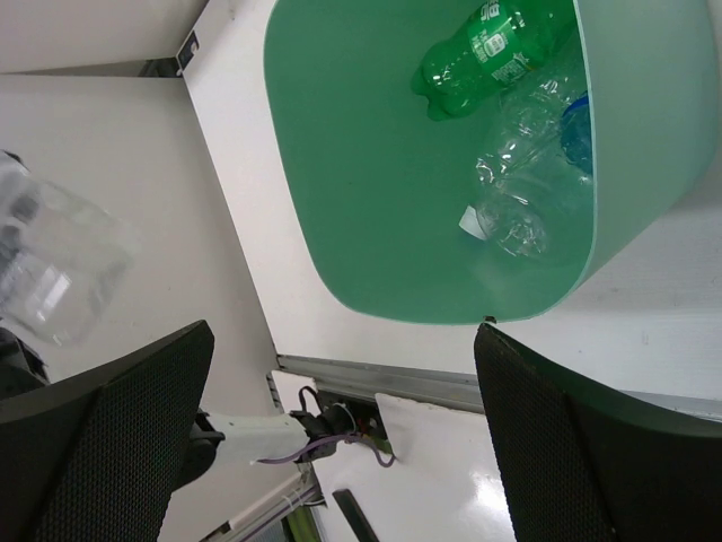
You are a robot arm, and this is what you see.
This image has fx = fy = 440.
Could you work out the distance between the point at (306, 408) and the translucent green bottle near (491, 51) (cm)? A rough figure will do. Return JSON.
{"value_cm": 81}
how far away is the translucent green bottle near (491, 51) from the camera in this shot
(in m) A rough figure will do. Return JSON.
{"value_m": 0.31}
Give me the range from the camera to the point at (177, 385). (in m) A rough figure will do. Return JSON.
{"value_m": 0.12}
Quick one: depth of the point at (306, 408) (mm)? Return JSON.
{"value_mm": 959}
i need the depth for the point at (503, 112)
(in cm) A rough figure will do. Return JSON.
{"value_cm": 41}
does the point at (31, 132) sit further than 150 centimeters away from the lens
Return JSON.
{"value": false}
